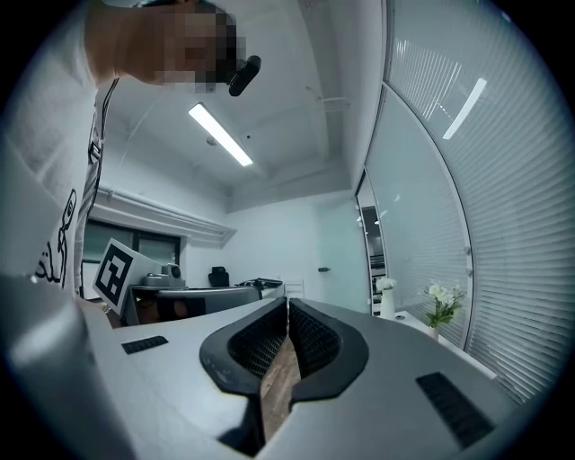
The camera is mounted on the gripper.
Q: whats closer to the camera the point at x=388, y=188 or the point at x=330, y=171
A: point at x=388, y=188
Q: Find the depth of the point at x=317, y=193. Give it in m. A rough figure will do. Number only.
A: 2.6
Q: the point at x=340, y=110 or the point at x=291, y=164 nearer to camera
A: point at x=340, y=110
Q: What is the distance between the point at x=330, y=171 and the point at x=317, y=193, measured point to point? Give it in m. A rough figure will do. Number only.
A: 0.6
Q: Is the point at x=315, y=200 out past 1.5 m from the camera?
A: yes
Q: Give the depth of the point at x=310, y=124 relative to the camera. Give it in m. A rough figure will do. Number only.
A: 2.0
